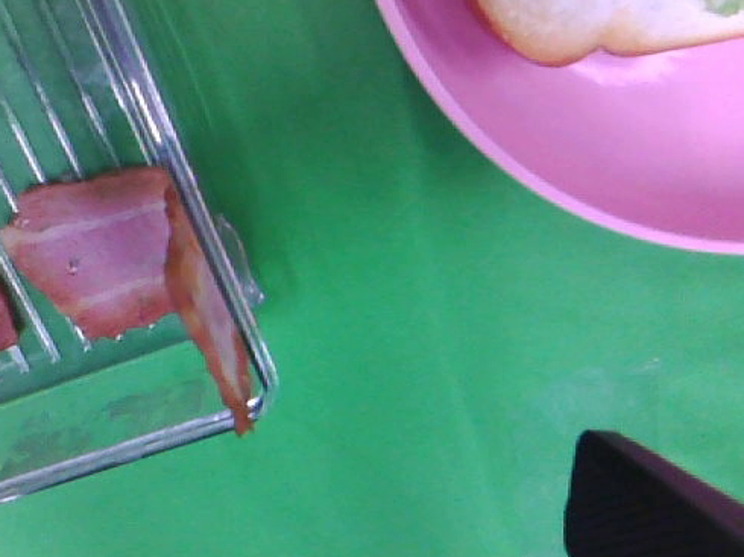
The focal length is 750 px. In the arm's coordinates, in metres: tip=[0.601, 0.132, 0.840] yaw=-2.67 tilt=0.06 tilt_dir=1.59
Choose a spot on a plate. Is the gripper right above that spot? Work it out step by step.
Plate: pixel (641, 143)
Where the gripper would land: (272, 245)
Offset right in the image ≈ 0.097 m
Offset up in the image ≈ 0.036 m
Image right, in the arm's axes = (cos(yaw), sin(yaw)) = (cos(-2.67), sin(-2.67)) = (-0.891, -0.454)
Image up, in the arm's axes = (-sin(yaw), cos(yaw)) = (0.454, -0.891)
Move = offset right * image right + offset up * image up = 0.097 * (-0.891, -0.454) + 0.036 * (0.454, -0.891) = (-0.070, -0.076) m
Goal = tip + move = (0.601, 0.132) + (-0.070, -0.076) = (0.531, 0.056) m
Length of the move = sqrt((-0.070)^2 + (-0.076)^2) = 0.103 m
Lined up (within 0.02 m)? 0.103 >= 0.02, so no
